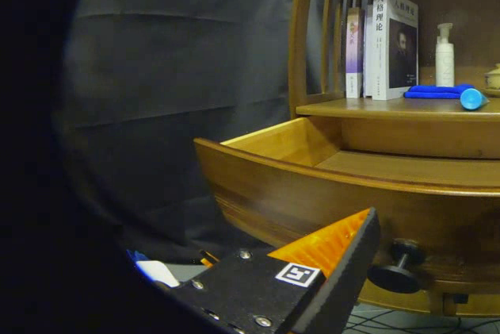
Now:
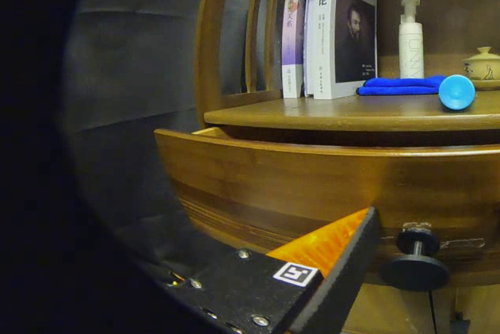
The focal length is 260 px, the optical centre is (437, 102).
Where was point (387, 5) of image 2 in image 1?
[425, 25]
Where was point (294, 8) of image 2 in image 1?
[355, 29]
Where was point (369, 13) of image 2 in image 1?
[412, 33]
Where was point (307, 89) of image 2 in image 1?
[365, 91]
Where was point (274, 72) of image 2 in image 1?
[339, 78]
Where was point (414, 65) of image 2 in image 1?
[447, 76]
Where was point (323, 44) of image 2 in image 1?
[380, 60]
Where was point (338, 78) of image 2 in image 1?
[391, 85]
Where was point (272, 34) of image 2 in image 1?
[338, 49]
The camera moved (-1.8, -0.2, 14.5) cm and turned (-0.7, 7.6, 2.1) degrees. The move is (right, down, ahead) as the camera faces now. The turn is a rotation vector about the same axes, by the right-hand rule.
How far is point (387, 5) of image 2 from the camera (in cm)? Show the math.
In image 1: (425, 25)
Lens distortion: too large to triangulate
Estimated depth ≈ 53.8 cm
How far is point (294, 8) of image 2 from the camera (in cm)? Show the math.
In image 1: (355, 29)
Lens distortion: too large to triangulate
Estimated depth ≈ 37.0 cm
